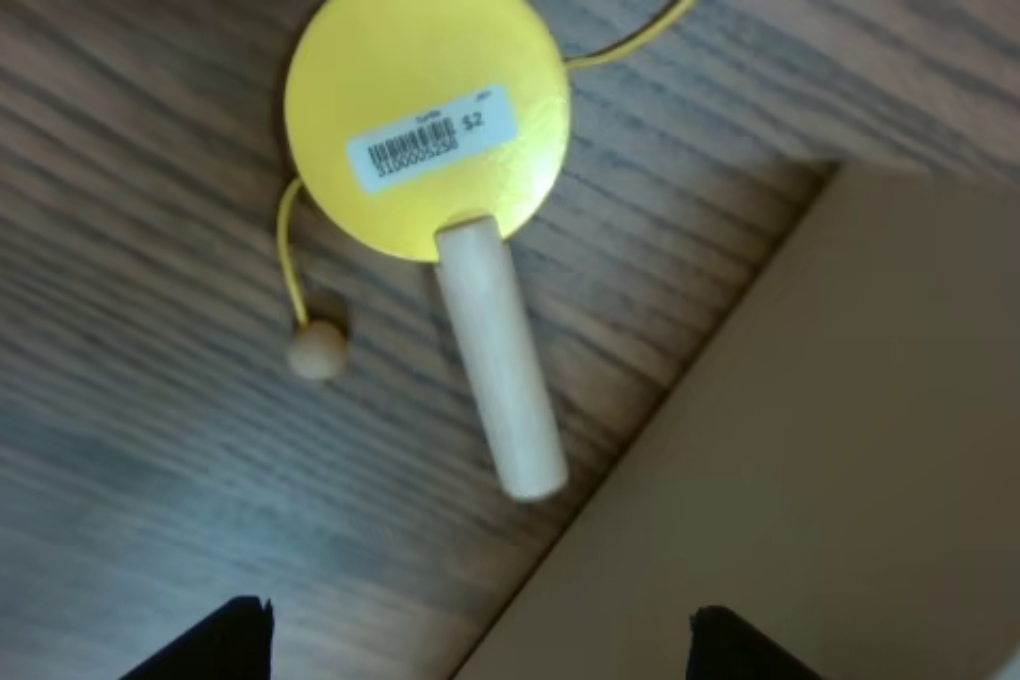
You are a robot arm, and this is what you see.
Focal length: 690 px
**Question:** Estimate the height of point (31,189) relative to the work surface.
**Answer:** Approximately 0.0 centimetres

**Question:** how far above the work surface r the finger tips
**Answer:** Approximately 6.5 centimetres

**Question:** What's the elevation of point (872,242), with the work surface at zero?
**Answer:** Approximately 2.2 centimetres

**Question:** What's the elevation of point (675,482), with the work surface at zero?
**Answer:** Approximately 2.1 centimetres

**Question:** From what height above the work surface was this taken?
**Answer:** Approximately 14.0 centimetres

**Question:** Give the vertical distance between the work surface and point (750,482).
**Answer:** Approximately 3.7 centimetres

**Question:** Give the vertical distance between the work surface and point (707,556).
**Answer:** Approximately 4.1 centimetres

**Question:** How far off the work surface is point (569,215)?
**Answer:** Approximately 0.0 centimetres

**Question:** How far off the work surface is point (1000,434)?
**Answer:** Approximately 6.8 centimetres

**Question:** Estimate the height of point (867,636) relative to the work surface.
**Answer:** Approximately 7.3 centimetres

